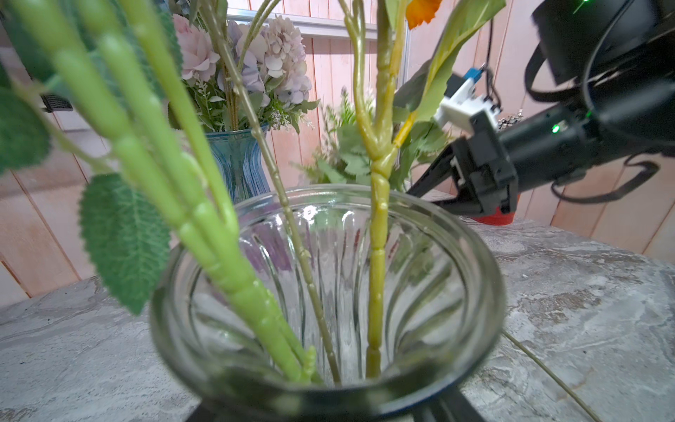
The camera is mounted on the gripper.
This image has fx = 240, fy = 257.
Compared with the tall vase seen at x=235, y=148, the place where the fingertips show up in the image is lower.
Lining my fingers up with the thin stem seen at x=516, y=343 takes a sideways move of 205 millimeters to the right.
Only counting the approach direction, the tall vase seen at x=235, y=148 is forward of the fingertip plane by 230 millimeters.
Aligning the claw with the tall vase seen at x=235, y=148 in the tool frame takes 117 millimeters to the left and 27 millimeters up.
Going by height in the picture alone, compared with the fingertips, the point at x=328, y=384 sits lower.
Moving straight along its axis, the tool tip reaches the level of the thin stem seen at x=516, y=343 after 111 millimeters.
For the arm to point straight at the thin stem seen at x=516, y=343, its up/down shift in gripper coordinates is 148 millimeters down.
